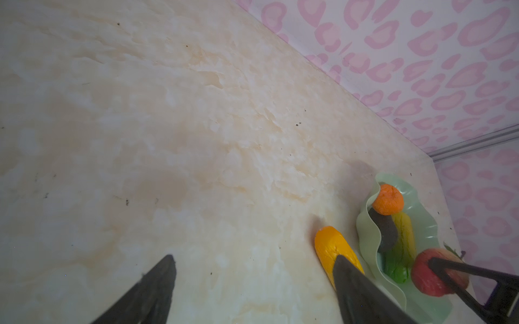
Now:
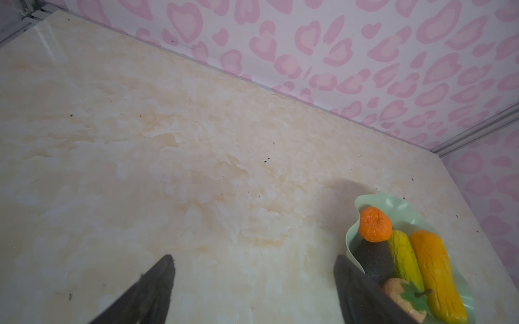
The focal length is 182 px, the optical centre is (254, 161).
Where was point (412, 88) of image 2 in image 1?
[434, 89]
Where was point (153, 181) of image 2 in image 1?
[199, 115]
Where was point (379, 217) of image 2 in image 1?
[393, 192]
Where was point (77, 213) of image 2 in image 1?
[129, 127]
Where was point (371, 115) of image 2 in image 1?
[388, 107]
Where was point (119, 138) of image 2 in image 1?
[166, 63]
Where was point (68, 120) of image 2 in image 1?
[115, 28]
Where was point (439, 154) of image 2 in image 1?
[433, 158]
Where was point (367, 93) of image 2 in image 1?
[393, 84]
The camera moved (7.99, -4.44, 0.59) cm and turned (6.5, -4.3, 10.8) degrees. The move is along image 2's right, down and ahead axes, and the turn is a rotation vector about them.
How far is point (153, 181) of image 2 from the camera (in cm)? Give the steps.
In image 1: (199, 115)
Lens distortion: small
Corrected for the turn = (199, 115) rotated by (-6.5, 4.3, -10.8) degrees = (209, 146)
Parallax in x = 209 - 153 = 56 px
Pixels from centre = 209 - 254 = -45 px
Depth = (focal length * move right - pixels from centre * move ahead) / parallax = (182 * 7.99 - (-45) * 0.59) / 56 = (1454.18 - (-26.55)) / 56 = 1480.73 / 56 = 26.4 cm
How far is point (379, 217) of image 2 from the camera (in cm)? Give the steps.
In image 1: (393, 192)
Lens distortion: small
Corrected for the turn = (393, 192) rotated by (-6.5, 4.3, -10.8) degrees = (425, 186)
Parallax in x = 425 - 379 = 46 px
Pixels from centre = 425 - 254 = 171 px
Depth = (focal length * move right - pixels from centre * move ahead) / parallax = (182 * 7.99 - 171 * 0.59) / 46 = (1454.18 - 100.89) / 46 = 1353.29 / 46 = 29.4 cm
